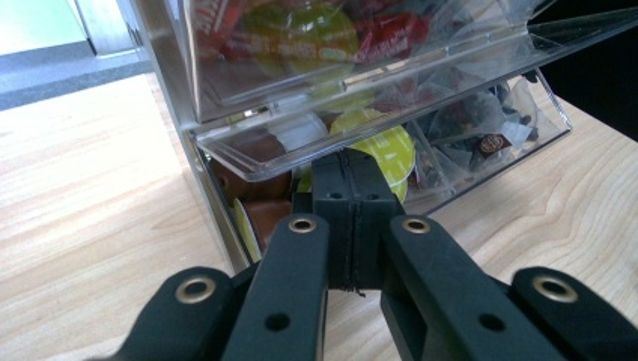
How far off is the spot at pixel (432, 140) from whoever took this picture? I need it in metres. Return JSON. Answer: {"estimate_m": 0.245}
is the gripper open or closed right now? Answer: it looks closed
Distance from camera to the spot at pixel (546, 127): does it exceed 0.12 meters? Return JSON. Answer: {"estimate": true}
What is the distance between the camera and the spot at pixel (313, 300)? I need it in metres. Return JSON. Answer: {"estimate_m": 0.056}
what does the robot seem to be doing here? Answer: reaching into a clear bin of capsules
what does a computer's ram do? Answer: temporarily holds data in use
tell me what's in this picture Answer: a black gripper is reaching into a clear plastic dispenser with flip-up bins holding coffee capsules and small wrapped items, on a light wooden surface.
